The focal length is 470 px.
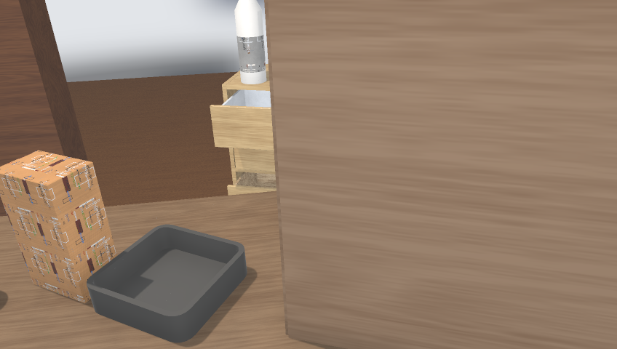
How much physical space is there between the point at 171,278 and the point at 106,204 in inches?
81.04

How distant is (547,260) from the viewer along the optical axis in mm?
391

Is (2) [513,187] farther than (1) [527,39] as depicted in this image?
Yes

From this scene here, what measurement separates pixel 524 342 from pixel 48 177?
20.31 inches

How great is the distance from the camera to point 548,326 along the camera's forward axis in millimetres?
420

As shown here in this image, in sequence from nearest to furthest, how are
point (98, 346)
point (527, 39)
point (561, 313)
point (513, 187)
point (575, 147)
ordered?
1. point (527, 39)
2. point (575, 147)
3. point (513, 187)
4. point (561, 313)
5. point (98, 346)

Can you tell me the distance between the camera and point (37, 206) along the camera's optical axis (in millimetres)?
519

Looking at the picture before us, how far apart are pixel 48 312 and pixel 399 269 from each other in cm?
42.2

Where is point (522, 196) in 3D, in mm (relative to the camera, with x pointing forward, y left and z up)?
(371, -171, -18)

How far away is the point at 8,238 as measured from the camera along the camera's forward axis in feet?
2.293

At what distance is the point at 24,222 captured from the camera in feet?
1.794

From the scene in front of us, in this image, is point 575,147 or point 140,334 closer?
point 575,147

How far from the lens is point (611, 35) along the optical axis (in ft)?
1.003

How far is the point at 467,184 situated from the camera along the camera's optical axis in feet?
1.241

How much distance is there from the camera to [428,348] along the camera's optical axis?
1.537 ft

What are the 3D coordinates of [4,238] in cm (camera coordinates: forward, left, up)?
(70.1, 45.7, -9.6)

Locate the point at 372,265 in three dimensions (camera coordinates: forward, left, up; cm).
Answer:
(44.0, -6.0, -8.6)

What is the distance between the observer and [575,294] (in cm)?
39.8

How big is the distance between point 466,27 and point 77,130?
1.632 meters

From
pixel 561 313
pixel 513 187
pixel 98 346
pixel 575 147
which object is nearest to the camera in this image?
pixel 575 147

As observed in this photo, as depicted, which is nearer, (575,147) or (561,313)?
(575,147)

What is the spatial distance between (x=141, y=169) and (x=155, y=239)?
7.630ft

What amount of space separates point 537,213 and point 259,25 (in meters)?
1.281
